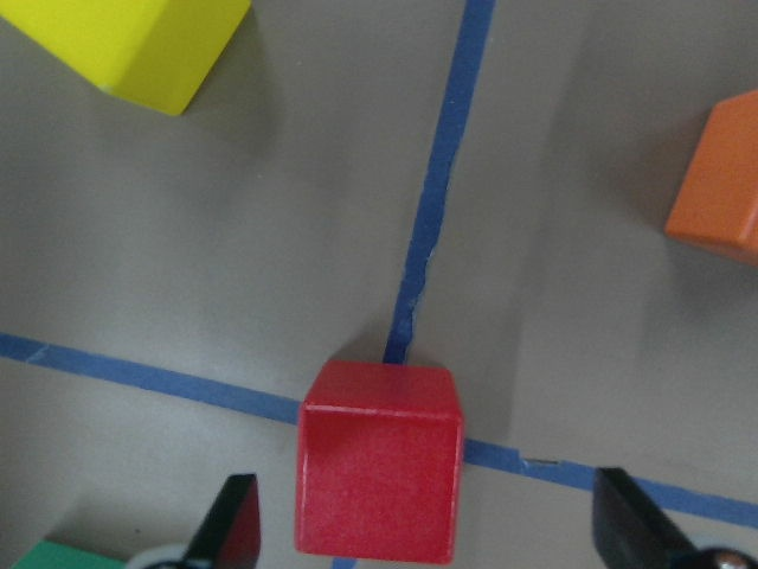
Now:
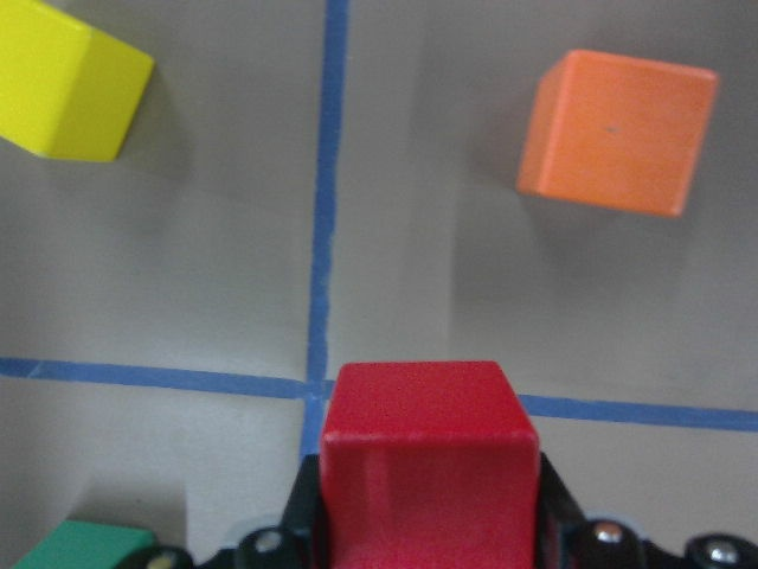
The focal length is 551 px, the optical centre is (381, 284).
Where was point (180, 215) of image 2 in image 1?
[250, 196]
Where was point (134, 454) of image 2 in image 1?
[141, 473]
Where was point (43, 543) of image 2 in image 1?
[13, 568]
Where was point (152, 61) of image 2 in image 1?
[249, 1]
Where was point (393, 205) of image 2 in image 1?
[513, 225]
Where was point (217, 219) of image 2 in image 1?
[294, 208]
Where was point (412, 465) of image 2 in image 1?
moved
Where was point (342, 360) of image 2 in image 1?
hidden
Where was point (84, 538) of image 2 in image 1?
[65, 568]
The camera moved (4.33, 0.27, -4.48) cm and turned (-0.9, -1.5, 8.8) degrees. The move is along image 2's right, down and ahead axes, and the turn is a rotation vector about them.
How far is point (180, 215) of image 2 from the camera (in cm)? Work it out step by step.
Same point in image 1: (250, 196)
Lens distortion: small
Without the rotation = (250, 196) rotated by (0.9, 1.5, -8.8) degrees = (252, 208)
Shift in x = 252 - 180 = 72 px
Pixels from centre = 252 - 381 = -129 px
Depth = (focal length * move right - pixels from centre * move ahead) / shift = (551 * 4.33 - (-129) * (-4.48)) / 72 = (2385.83 - 577.92) / 72 = 1807.91 / 72 = 25.1 cm
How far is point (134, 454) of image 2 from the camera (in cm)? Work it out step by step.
Same point in image 1: (141, 473)
Lens distortion: small
Without the rotation = (141, 473) rotated by (0.9, 1.5, -8.8) degrees = (190, 494)
Shift in x = 190 - 134 = 56 px
Pixels from centre = 190 - 381 = -191 px
Depth = (focal length * move right - pixels from centre * move ahead) / shift = (551 * 4.33 - (-191) * (-4.48)) / 56 = (2385.83 - 855.68) / 56 = 1530.15 / 56 = 27.3 cm
